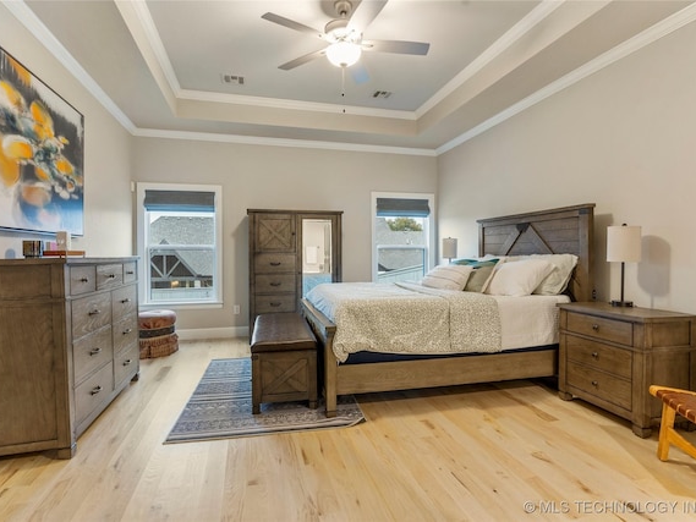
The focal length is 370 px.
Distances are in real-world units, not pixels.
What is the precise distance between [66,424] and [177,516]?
961 mm

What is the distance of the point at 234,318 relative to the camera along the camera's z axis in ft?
16.9

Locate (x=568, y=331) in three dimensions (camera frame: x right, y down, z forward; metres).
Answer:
(1.72, 0.55, 2.87)

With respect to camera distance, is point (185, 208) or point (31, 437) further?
point (185, 208)

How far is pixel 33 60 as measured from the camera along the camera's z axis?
8.66 feet

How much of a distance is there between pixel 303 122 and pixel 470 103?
2.02 m

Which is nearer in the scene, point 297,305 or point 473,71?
point 473,71

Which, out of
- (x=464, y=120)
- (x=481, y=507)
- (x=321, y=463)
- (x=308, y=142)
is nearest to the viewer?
(x=481, y=507)

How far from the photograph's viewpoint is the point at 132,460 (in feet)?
6.91

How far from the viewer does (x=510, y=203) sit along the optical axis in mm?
4253

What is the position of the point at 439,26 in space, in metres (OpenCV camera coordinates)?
(0.77, -1.97, 3.11)

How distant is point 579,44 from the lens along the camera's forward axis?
284 centimetres

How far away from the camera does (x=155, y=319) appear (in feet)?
13.7

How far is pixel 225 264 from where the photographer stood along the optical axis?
5.11 metres

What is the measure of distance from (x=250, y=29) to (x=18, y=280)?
2541 mm

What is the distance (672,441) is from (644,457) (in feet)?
0.55

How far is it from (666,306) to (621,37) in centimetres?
203

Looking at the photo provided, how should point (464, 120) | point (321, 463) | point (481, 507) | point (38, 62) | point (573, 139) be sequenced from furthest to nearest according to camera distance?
1. point (464, 120)
2. point (573, 139)
3. point (38, 62)
4. point (321, 463)
5. point (481, 507)

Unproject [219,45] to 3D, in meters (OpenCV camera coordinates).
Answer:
(-1.17, -1.96, 3.41)

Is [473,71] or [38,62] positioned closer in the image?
[38,62]

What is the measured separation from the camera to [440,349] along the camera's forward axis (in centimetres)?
277

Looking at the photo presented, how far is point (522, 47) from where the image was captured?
3.14 metres

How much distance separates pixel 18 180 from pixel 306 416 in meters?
2.41
